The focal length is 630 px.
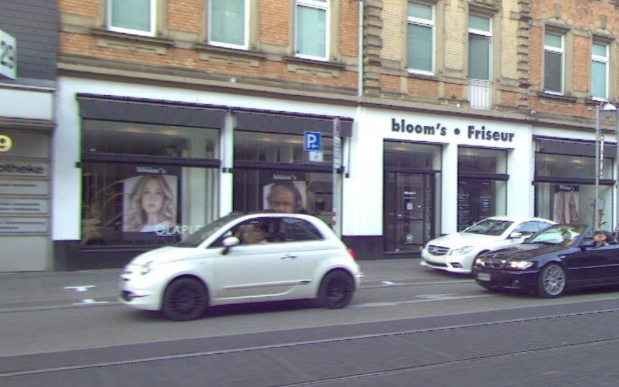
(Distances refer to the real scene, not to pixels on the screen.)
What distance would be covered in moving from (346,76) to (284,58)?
1.82m

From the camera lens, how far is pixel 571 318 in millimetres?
7636

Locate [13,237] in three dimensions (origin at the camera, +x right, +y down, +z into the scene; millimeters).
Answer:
(-6201, 902, 14387)

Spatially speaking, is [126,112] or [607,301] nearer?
[607,301]

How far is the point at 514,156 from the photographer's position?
1964cm

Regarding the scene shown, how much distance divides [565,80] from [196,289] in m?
16.5

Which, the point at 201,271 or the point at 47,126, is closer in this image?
the point at 201,271

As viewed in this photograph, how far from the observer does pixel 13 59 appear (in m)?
14.4

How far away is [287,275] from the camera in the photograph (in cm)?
949

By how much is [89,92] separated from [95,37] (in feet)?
4.05

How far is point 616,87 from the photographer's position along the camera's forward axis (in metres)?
21.8

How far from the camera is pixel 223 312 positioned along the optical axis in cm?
918

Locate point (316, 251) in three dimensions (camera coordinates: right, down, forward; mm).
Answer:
(136, 861, 9745)

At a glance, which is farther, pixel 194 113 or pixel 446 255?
pixel 194 113

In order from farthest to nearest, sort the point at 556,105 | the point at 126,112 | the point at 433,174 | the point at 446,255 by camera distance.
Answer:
the point at 556,105, the point at 433,174, the point at 126,112, the point at 446,255

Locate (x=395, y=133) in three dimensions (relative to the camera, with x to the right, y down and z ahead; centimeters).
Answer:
(249, -166, 1789)

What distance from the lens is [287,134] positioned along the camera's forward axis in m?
17.6

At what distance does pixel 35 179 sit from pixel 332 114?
258 inches

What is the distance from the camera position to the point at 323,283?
9879 mm

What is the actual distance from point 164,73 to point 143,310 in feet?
24.0

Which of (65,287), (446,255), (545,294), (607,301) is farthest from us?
(446,255)

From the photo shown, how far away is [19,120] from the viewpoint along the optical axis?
42.6 ft

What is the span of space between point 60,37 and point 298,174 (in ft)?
21.1
